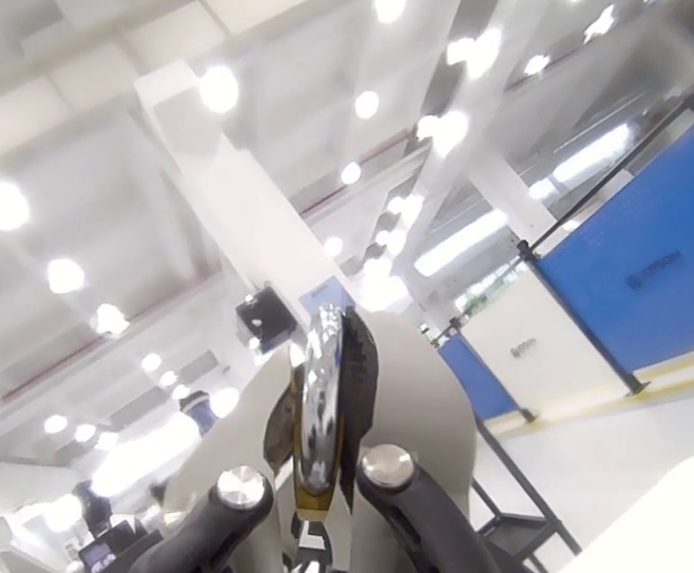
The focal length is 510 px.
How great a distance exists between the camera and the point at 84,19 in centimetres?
381.8

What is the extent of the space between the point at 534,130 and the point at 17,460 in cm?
825.5

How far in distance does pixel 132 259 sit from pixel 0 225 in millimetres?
1415

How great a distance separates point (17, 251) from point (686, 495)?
5.331 metres

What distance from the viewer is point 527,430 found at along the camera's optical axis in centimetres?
435.7

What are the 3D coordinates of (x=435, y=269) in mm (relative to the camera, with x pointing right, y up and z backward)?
(1202, 218, -7262)

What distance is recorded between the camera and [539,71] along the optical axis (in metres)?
6.804

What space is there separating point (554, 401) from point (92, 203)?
177.02 inches

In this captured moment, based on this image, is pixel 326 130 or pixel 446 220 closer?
pixel 326 130

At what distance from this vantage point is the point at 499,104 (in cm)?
667.6

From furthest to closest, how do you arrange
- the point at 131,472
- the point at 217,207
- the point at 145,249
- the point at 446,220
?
the point at 446,220
the point at 131,472
the point at 145,249
the point at 217,207

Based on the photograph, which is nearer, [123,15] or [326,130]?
[123,15]

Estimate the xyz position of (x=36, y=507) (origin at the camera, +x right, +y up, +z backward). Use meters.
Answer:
(-3.876, -2.707, -5.765)

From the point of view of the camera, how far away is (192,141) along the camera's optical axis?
4121 mm

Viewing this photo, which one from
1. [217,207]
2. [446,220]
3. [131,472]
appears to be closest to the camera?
[217,207]

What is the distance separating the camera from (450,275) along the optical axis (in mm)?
7205

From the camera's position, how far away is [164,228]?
555.5 cm

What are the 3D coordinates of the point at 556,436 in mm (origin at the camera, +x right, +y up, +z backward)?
(1535, -1100, -3657)

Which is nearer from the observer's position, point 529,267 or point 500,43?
point 529,267

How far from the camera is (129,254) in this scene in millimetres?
5492

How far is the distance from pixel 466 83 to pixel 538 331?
354.1 cm

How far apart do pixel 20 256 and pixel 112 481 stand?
130.24 inches

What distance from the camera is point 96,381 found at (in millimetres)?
6332
